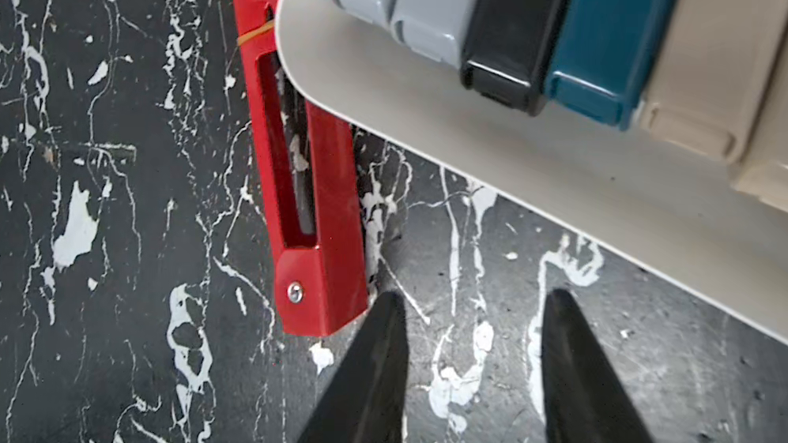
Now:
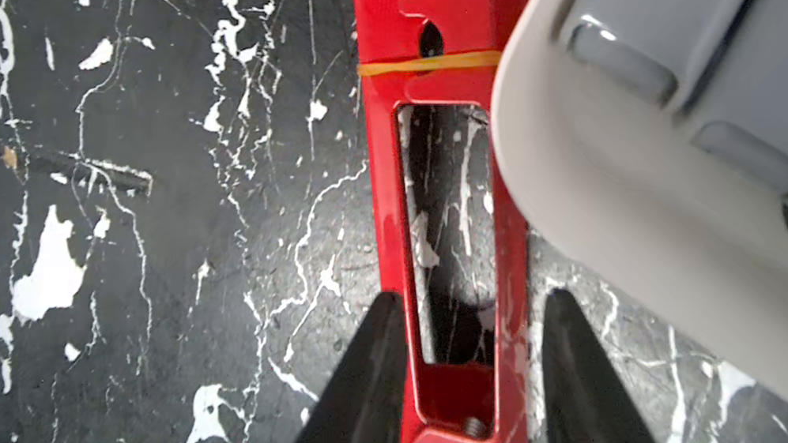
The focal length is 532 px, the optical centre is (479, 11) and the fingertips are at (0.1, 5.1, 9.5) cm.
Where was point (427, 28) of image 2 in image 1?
[269, 8]
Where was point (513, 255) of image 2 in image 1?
[327, 136]
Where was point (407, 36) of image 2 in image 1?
[257, 14]
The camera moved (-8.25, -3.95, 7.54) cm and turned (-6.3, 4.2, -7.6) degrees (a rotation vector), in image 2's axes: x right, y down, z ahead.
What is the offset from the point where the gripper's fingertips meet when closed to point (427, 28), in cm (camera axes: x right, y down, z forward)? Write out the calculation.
In image 1: (269, 8)
Lens distortion: small
Corrected for the turn = (269, 8) rotated by (6.3, -4.2, 7.6) degrees = (227, -83)
Disparity in x = 227 − 427 = -200 px
Pixels from centre = 227 − 479 = -252 px
Depth = (focal length × move right − pixels from centre × move ahead) / disparity = (532 × (-8.25) − (-252) × 7.54) / (-200) = (-4389 − (-1900.08)) / (-200) = -2488.92 / (-200) = 12.4 cm
Right of the camera = (x − centre x) × depth / focal length = (427 − 479) × 12.4 / 532 = -1.2 cm
Down from the camera = (y − centre y) × depth / focal length = (28 − 11) × 12.4 / 532 = 0.4 cm
Offset = (right, down, depth) − fingertips = (-1.2, 0.4, 12.4) − (0.1, 5.1, 9.5) = (-1.3, -4.7, 2.9) cm
Would the fingertips close on that exact spot? no
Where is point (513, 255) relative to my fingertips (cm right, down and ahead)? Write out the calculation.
In image 1: (327, 136)
Lens distortion: small
Corrected for the turn = (327, 136) rotated by (6.3, -4.2, 7.6) degrees = (275, 54)
Disparity in x = 275 − 513 = -238 px
Pixels from centre = 275 − 479 = -204 px
Depth = (focal length × move right − pixels from centre × move ahead) / disparity = (532 × (-8.25) − (-204) × 7.54) / (-238) = (-4389 − (-1538.16)) / (-238) = -2850.84 / (-238) = 12.0 cm
Right of the camera ≈ 0.8 cm
Down from the camera ≈ 5.1 cm
Offset = (right, down, depth) − fingertips = (0.8, 5.1, 12.0) − (0.1, 5.1, 9.5) = (0.7, 0.0, 2.5) cm
Would the fingertips close on that exact spot? no
